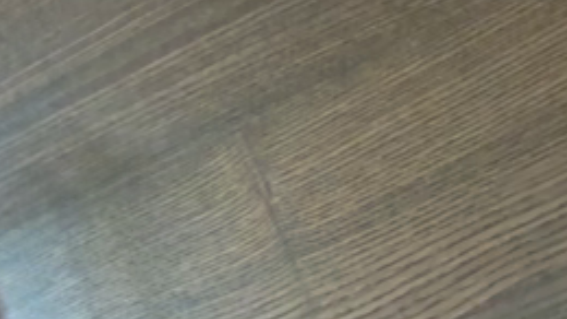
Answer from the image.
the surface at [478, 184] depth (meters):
0.26
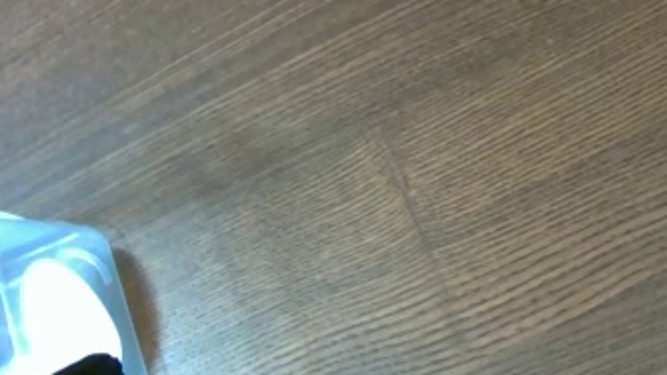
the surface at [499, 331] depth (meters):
0.24
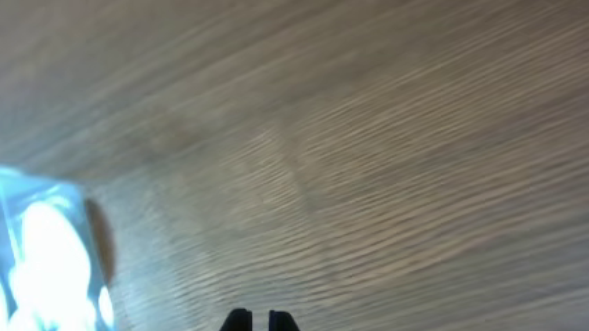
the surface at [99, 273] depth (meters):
0.26
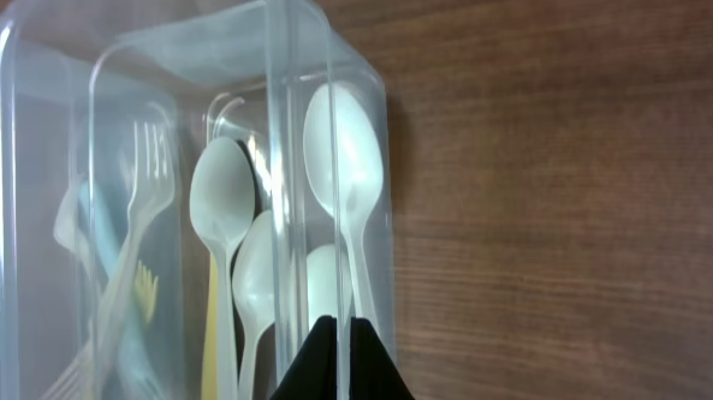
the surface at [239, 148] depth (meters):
0.21
